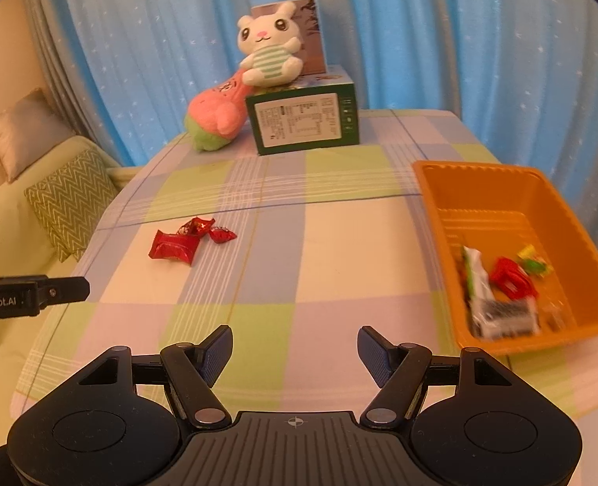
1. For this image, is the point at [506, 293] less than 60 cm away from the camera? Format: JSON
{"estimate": true}
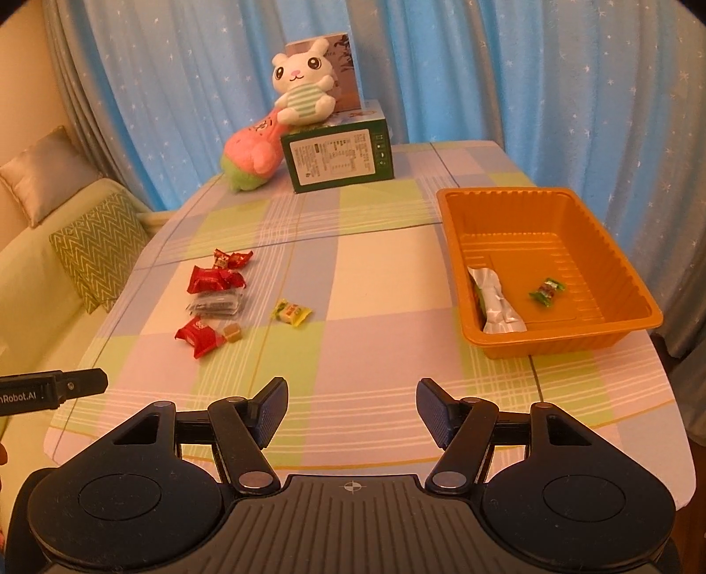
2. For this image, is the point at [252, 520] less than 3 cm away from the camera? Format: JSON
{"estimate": false}
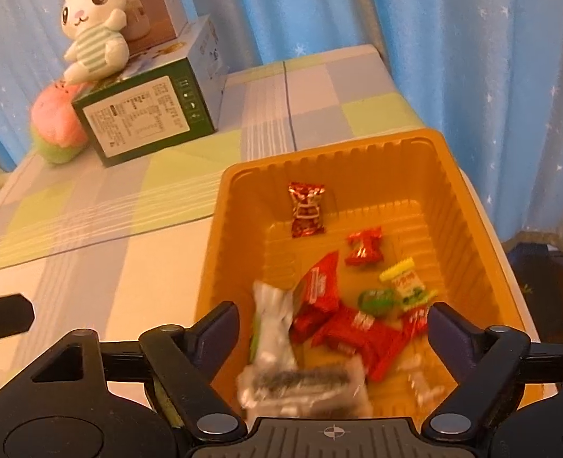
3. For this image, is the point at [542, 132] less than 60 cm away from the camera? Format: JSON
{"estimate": false}
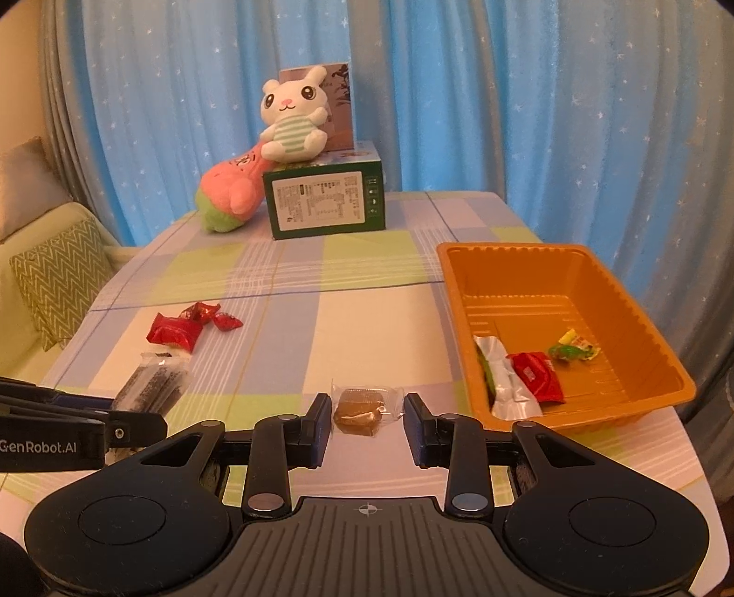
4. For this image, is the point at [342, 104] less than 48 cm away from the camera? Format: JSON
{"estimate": false}
